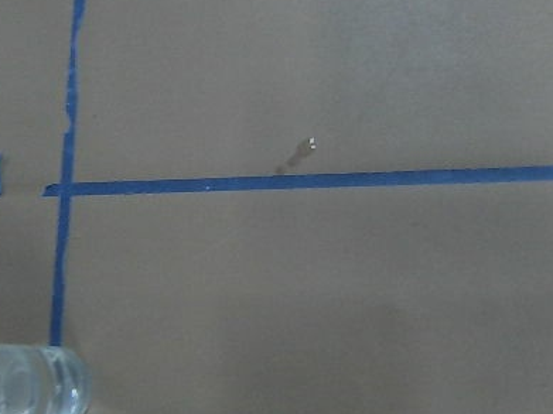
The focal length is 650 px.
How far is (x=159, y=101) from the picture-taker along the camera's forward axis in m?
0.503

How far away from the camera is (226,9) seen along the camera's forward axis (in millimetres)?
506

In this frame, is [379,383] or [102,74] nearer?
[379,383]

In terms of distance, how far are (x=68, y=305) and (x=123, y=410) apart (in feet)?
0.289

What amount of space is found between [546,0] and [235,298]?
0.985ft

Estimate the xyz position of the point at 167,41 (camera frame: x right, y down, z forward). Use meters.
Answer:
(-0.083, -0.127, 0.512)

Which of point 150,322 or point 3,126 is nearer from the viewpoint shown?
point 150,322

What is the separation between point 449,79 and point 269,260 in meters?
0.178

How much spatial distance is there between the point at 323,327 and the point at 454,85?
0.627ft

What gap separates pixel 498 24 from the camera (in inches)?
18.05

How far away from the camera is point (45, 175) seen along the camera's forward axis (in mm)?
512

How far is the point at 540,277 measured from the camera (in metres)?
0.419

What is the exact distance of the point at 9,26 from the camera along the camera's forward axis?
0.546 m

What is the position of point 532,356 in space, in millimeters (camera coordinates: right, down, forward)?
(164, 96, 410)

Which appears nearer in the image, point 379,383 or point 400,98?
point 379,383

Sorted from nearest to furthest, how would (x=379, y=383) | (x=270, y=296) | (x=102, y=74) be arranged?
(x=379, y=383) < (x=270, y=296) < (x=102, y=74)

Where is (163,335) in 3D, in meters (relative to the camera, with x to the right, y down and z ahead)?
(-0.081, 0.092, 0.466)

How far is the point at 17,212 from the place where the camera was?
511 millimetres

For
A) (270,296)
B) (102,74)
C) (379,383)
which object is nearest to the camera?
(379,383)

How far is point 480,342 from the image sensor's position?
1.374ft

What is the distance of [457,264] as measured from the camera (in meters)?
0.432

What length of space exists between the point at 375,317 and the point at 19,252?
0.900 feet

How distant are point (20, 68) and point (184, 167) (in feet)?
0.546
